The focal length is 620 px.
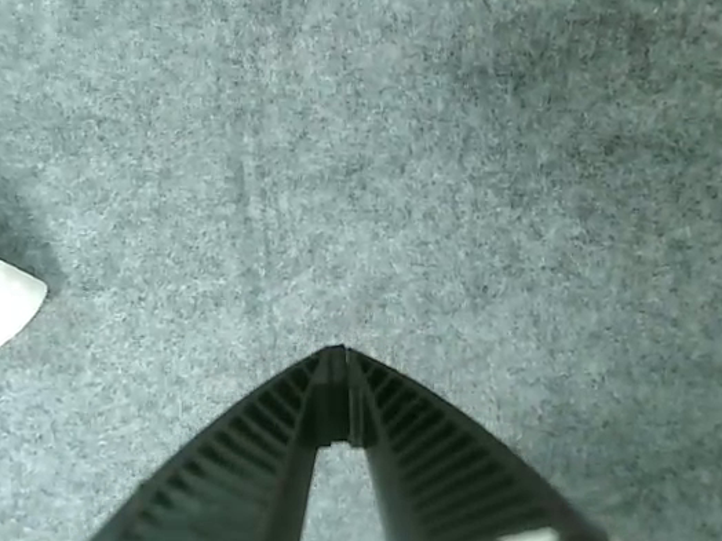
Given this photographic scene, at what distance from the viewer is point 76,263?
24.3 centimetres

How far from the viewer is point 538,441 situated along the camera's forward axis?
9.43 inches

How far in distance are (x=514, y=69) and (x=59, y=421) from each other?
22.3 cm

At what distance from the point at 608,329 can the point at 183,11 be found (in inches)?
7.54

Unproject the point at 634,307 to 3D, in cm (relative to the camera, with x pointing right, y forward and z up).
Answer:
(10.1, 22.8, -1.4)

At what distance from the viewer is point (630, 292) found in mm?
226

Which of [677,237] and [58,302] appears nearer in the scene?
[677,237]

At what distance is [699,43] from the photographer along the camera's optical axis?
0.206m

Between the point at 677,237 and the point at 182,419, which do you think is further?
the point at 182,419

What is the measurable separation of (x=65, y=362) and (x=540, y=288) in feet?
0.615

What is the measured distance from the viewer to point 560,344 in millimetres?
233

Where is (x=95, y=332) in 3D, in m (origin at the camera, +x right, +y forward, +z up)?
(-0.104, 0.248, -0.024)

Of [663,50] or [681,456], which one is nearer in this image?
[663,50]

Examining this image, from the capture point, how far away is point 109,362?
0.822 ft

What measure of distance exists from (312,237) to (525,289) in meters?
0.082

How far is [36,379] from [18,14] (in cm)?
13.8

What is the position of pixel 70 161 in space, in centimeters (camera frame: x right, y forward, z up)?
(-10.7, 23.5, 4.0)

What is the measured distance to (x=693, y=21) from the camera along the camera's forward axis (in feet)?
0.671

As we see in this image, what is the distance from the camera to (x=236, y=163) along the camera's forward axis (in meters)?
0.229

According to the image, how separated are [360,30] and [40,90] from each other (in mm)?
118

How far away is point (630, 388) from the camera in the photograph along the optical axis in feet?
0.767
